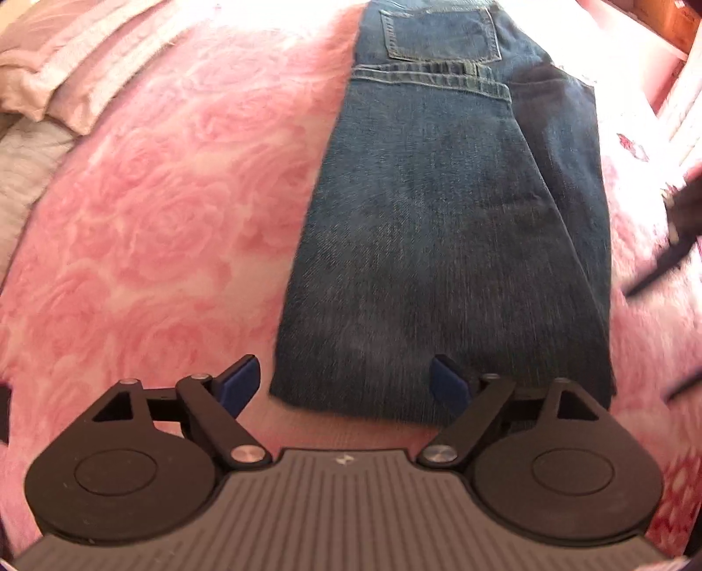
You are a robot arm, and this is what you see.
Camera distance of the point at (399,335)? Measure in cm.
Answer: 18.3
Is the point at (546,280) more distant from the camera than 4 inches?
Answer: Yep.
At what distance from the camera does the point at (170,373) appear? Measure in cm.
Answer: 20.2
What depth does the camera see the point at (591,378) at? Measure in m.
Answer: 0.143
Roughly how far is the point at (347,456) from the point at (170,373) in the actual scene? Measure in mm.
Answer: 186
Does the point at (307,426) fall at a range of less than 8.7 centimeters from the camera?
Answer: Nope.
